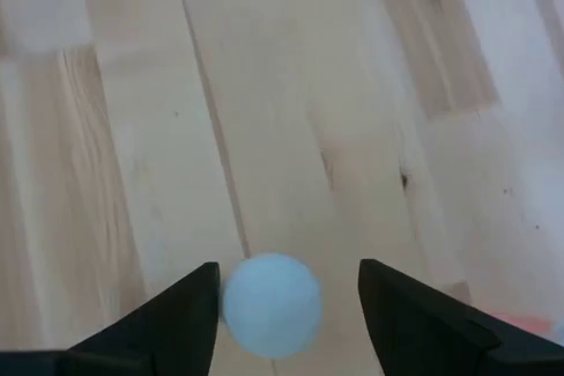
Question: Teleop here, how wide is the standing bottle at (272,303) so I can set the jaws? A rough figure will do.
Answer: 1 inch

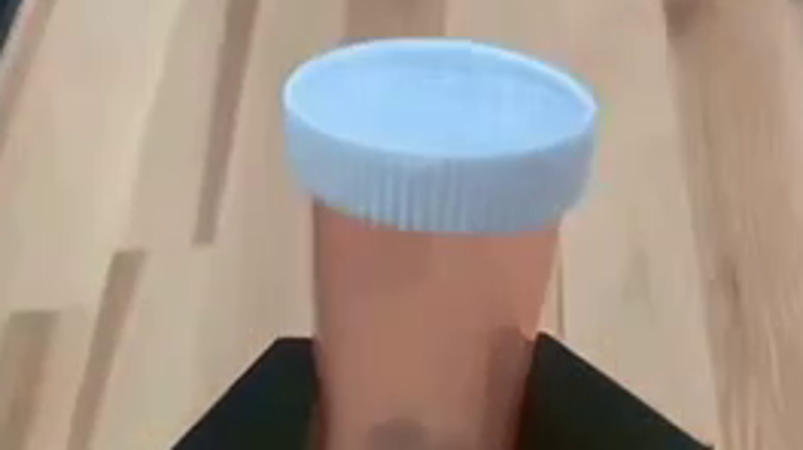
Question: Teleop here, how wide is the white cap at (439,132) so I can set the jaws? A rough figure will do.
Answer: 1 inch

